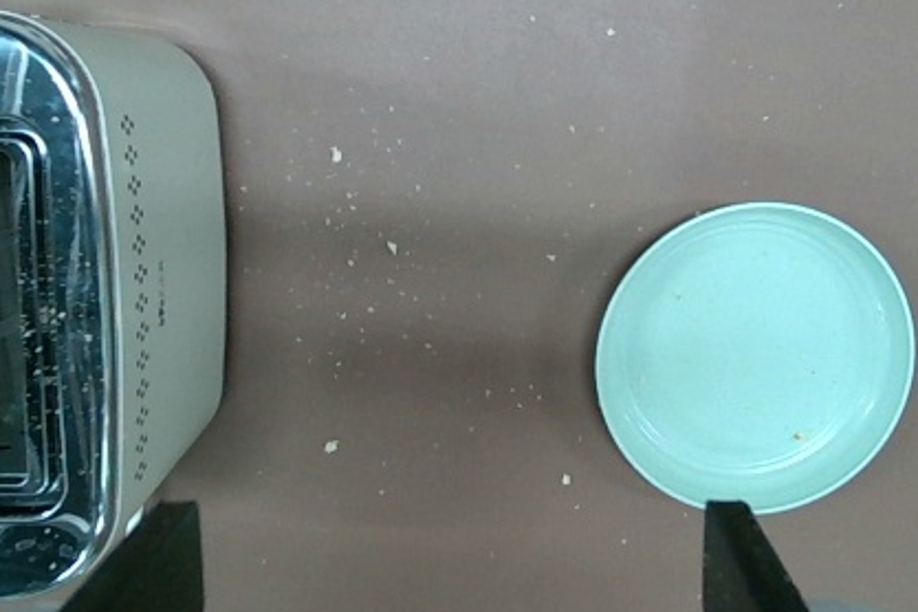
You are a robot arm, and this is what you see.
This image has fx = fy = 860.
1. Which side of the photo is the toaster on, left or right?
left
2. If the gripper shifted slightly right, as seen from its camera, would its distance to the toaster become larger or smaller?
larger
